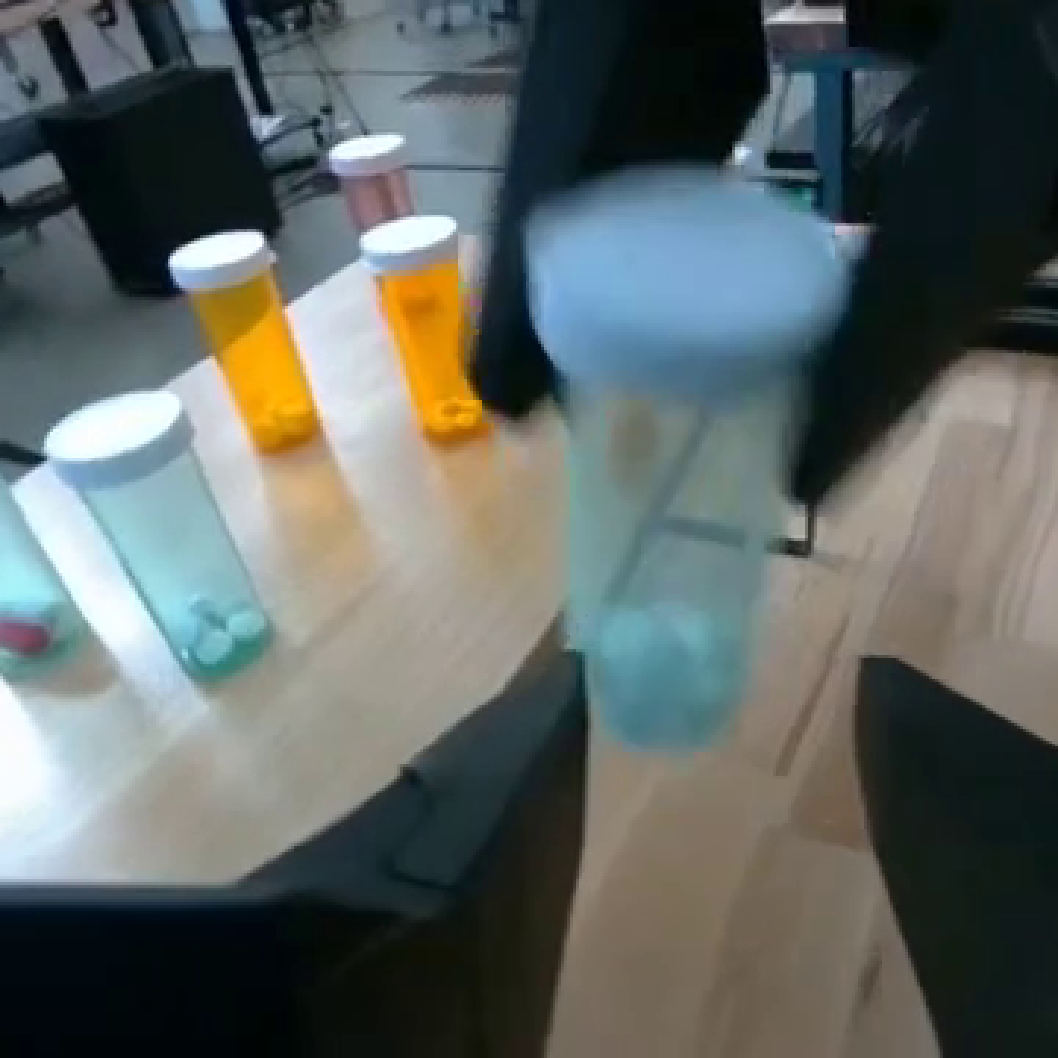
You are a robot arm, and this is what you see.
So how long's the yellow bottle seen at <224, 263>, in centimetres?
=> 6.4 cm
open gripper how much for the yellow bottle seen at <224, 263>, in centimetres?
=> 2.3 cm
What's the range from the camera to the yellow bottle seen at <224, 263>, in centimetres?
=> 26.2 cm
